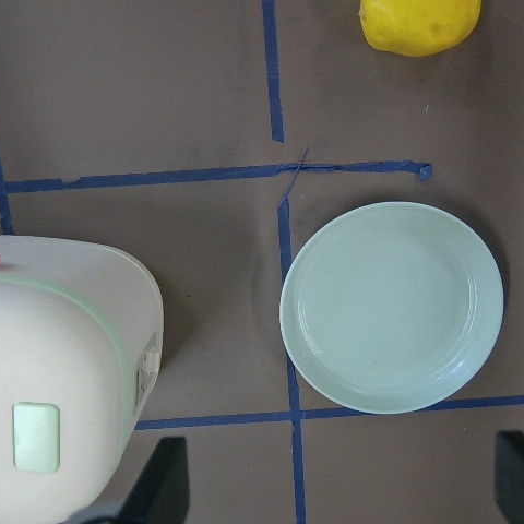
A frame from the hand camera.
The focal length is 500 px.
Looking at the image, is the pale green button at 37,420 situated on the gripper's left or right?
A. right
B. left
B. left
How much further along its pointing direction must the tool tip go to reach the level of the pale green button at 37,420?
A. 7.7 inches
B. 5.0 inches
B. 5.0 inches
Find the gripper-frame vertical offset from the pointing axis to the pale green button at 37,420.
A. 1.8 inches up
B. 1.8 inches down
B. 1.8 inches down
